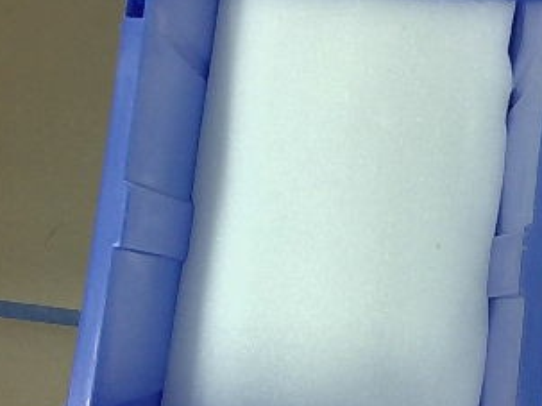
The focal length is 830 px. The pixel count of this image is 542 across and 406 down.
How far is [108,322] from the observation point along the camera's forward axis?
0.375 m

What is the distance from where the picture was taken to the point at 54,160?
1.728 ft

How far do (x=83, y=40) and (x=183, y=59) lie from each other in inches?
4.77

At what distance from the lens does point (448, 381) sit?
17.49 inches

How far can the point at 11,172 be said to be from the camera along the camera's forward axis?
53.1cm

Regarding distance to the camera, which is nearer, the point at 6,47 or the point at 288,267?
the point at 288,267

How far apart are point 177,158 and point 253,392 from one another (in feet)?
0.442

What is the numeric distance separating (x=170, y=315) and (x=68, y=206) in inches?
4.33

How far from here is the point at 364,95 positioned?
471 millimetres

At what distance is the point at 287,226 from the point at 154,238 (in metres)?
0.084

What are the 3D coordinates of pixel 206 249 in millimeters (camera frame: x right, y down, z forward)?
(-36, 26, 471)

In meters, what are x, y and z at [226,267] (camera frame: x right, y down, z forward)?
(-0.025, 0.036, 0.468)

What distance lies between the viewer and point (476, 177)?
455mm

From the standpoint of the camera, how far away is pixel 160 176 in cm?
42.2

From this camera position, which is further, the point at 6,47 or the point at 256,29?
the point at 6,47

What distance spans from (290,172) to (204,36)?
9.1cm

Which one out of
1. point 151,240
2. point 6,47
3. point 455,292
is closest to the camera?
point 151,240

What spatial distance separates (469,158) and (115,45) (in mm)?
233

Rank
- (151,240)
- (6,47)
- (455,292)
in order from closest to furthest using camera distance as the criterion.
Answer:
(151,240) < (455,292) < (6,47)

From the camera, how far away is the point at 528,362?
338mm

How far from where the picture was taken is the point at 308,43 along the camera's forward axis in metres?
0.479

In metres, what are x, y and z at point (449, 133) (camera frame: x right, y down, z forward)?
(0.100, -0.039, 0.460)
